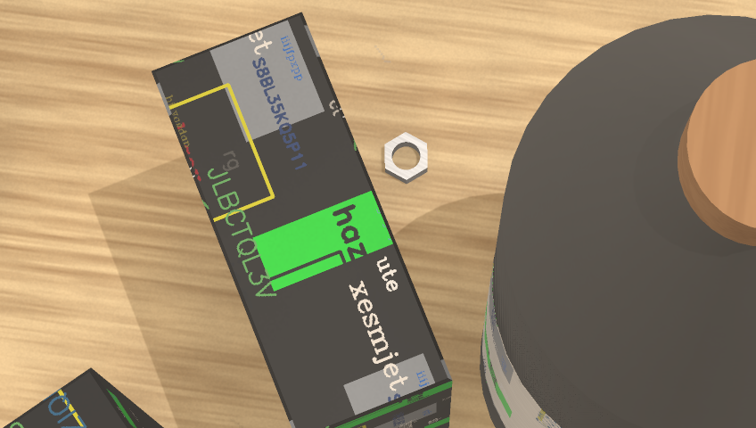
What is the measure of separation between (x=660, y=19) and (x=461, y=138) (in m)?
0.072

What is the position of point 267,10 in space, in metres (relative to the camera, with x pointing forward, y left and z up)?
(0.727, 0.034, 0.063)

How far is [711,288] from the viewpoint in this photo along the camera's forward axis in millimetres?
430

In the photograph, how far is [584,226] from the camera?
1.475ft

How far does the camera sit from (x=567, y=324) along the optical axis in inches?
18.22

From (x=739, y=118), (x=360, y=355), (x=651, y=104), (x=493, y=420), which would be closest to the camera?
(x=739, y=118)

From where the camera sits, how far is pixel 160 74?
54.0 centimetres

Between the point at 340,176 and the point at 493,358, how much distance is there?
9.0 cm

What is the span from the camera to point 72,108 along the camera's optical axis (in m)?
0.723

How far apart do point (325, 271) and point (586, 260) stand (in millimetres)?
95

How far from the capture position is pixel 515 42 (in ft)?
2.375

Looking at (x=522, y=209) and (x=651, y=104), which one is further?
(x=522, y=209)

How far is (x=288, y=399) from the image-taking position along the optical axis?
52.5 centimetres

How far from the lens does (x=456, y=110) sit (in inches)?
28.36

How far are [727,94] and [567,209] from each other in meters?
0.062

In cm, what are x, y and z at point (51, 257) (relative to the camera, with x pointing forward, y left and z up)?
(71.5, 9.9, -1.3)

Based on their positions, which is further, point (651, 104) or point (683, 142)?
point (651, 104)

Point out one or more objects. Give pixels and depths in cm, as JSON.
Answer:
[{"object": "nut", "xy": [404, 143], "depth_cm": 71.3}]
